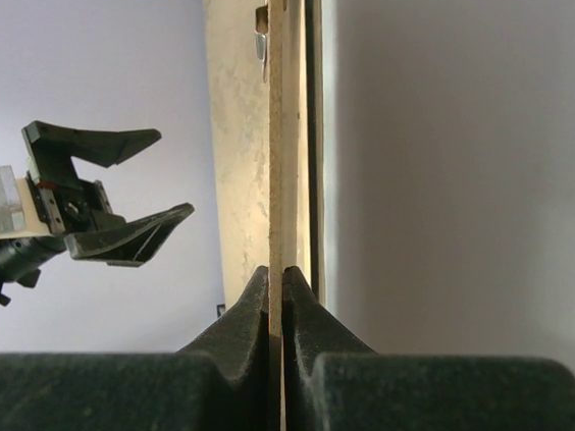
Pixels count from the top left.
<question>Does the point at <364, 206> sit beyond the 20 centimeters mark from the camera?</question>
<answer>yes</answer>
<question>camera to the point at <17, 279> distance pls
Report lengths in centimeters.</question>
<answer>46.0 centimeters</answer>
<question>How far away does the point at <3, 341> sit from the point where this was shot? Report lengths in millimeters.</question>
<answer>813 millimeters</answer>
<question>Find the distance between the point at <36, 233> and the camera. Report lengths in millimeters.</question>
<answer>373 millimeters</answer>
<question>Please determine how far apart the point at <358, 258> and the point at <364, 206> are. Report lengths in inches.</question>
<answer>1.9 inches</answer>
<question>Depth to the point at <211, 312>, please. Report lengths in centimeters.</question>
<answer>95.7 centimeters</answer>
